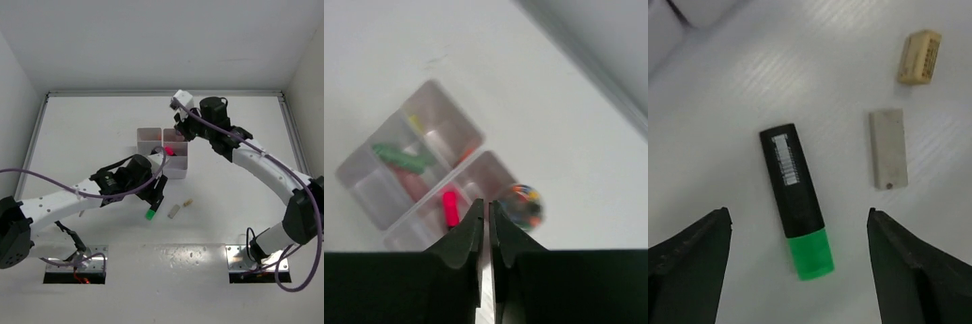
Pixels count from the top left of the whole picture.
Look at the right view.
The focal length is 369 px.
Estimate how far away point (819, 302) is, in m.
0.27
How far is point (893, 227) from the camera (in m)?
0.12
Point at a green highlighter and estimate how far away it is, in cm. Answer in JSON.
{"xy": [796, 205], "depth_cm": 24.0}
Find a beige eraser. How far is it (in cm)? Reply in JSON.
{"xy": [920, 57], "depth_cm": 23.2}
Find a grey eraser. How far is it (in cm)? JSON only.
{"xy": [888, 148], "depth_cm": 25.0}
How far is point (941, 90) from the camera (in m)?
0.26
